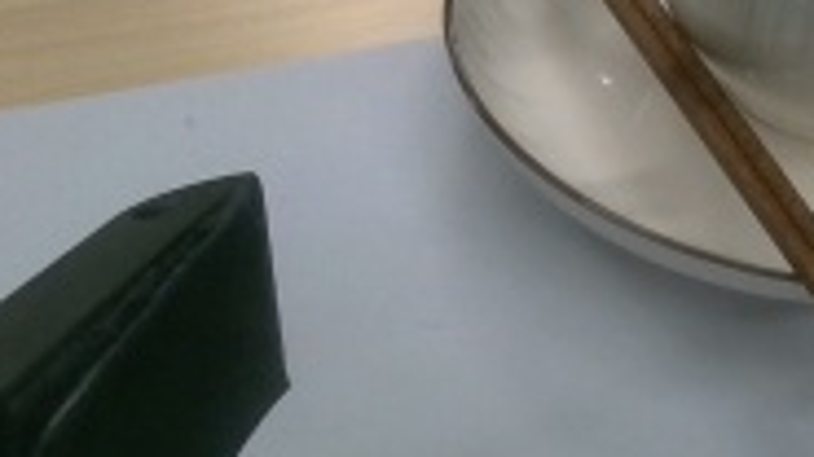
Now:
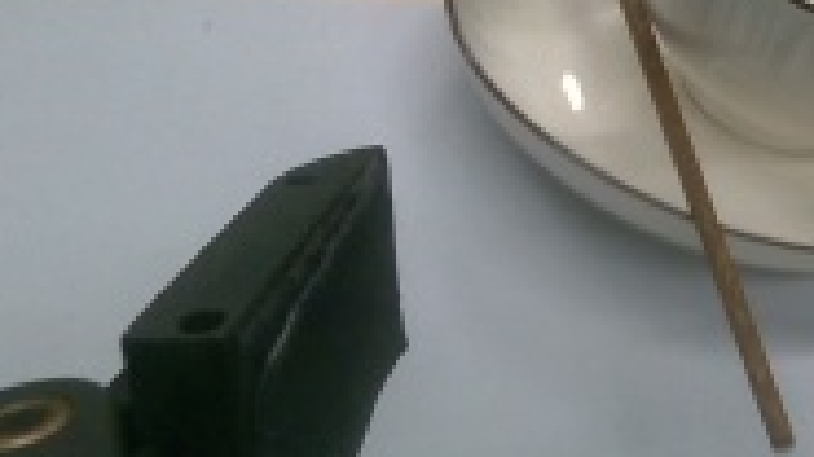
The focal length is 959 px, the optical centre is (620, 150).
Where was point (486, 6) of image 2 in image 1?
[489, 38]
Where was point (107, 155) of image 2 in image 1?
hidden
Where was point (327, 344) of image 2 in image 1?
on the gripper
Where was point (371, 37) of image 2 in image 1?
[372, 97]
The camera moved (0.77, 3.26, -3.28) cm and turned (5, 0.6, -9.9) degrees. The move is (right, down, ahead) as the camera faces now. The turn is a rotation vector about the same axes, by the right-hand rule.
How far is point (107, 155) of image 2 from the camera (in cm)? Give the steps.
In image 1: hidden, so can't triangulate
Depth by eye: about 23.7 cm
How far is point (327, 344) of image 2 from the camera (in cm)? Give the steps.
In image 1: it moves with the camera, so can't triangulate
Depth by eye: about 7.9 cm
